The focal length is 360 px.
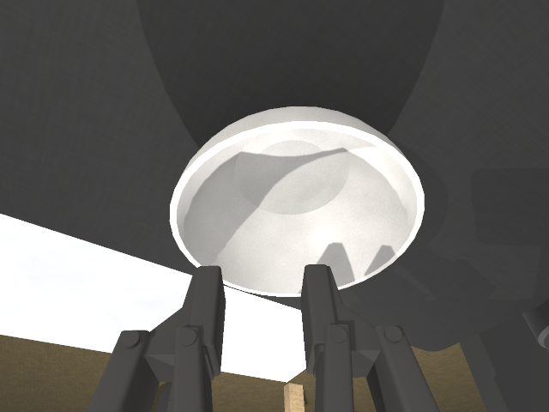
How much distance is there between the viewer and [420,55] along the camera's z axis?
15.6 cm

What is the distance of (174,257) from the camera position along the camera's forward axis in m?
0.252

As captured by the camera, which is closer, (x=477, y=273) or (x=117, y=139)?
(x=117, y=139)

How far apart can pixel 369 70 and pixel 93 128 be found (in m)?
0.136

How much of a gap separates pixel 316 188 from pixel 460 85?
8.6 centimetres

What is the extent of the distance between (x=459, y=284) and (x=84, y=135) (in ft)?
0.925

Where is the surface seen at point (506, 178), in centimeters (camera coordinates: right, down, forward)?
(13.4, -1.6, 20.6)

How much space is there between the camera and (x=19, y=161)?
0.191m

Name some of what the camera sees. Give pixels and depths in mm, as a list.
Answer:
- bowl (296, 201): 210 mm

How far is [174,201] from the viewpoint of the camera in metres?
0.152

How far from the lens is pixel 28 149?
0.610 feet

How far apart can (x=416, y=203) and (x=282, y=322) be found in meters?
0.203

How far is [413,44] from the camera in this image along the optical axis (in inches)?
5.99

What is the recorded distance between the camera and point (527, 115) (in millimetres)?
177

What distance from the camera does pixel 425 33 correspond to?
0.149m

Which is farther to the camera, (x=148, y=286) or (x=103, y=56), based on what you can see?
(x=148, y=286)

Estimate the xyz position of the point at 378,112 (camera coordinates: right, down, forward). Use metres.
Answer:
(0.051, -0.046, 0.175)

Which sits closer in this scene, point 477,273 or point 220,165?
point 220,165
